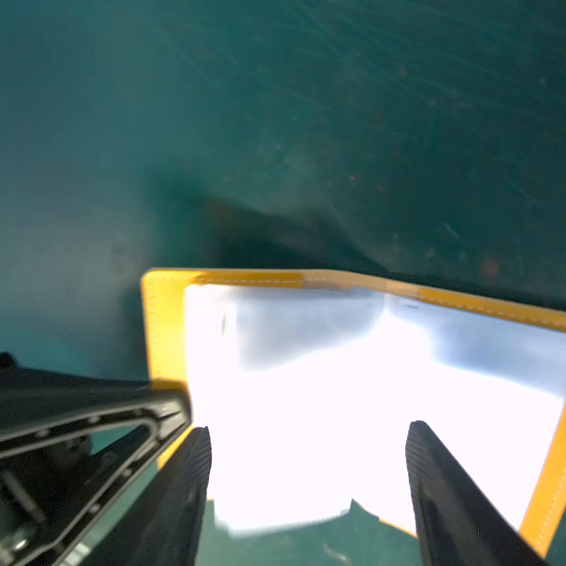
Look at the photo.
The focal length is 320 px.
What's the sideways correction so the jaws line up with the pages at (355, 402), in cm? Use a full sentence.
Measured left/right from the fingertips, the pages at (355, 402) sits 2.5 cm right.

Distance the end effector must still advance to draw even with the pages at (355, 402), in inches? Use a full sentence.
Along the tool axis, the pages at (355, 402) sits beyond the tool tip by 1.1 in.

